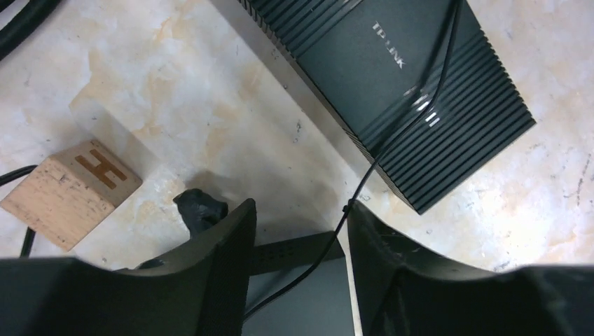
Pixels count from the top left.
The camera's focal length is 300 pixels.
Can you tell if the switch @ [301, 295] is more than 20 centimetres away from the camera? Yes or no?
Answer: no
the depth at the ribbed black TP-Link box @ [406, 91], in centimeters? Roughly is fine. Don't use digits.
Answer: twelve centimetres
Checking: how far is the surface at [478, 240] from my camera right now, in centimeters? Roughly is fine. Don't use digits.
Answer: eighteen centimetres
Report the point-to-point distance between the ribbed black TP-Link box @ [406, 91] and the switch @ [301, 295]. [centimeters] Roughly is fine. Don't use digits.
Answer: eleven centimetres
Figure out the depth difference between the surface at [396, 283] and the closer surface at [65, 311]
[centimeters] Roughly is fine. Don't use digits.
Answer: four centimetres
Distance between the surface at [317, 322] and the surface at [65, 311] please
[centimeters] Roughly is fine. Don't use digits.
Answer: fourteen centimetres
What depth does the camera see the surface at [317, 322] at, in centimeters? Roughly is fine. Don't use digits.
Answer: fifteen centimetres
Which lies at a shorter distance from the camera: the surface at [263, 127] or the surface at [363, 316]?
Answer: the surface at [363, 316]
